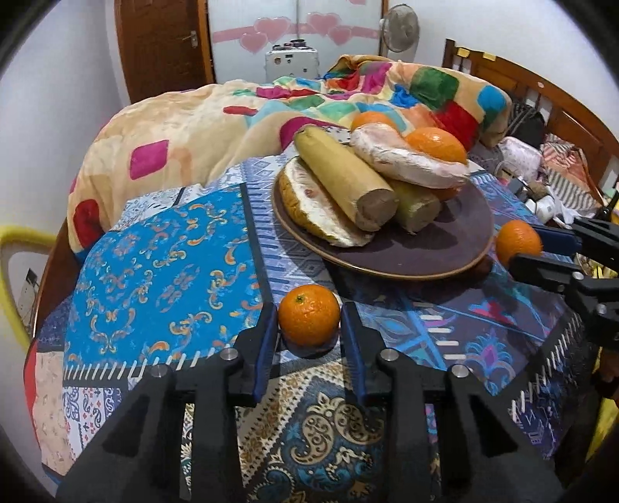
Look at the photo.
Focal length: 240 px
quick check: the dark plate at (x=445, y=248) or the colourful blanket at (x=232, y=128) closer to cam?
the dark plate
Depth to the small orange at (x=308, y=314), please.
roughly 11.1 cm
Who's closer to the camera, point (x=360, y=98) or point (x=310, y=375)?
point (x=310, y=375)
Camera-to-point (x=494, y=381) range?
roughly 9.4 cm
